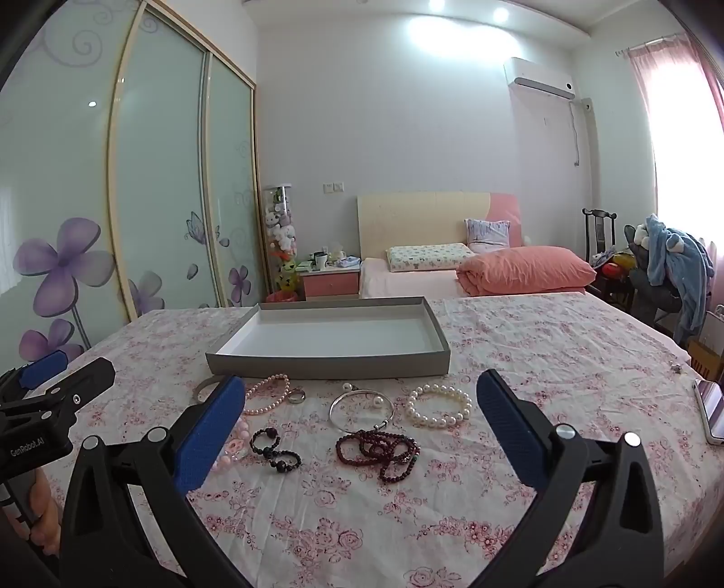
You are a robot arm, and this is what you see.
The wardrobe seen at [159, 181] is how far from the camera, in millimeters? approximately 1045 millimeters
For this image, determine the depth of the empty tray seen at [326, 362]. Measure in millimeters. approximately 325 millimeters
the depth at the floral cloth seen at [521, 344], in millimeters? approximately 373 millimeters
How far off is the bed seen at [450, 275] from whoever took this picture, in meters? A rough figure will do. approximately 1.78 meters
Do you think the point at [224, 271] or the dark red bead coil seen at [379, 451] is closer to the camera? the dark red bead coil seen at [379, 451]
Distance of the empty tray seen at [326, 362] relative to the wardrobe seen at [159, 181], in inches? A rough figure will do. approximately 54 inches
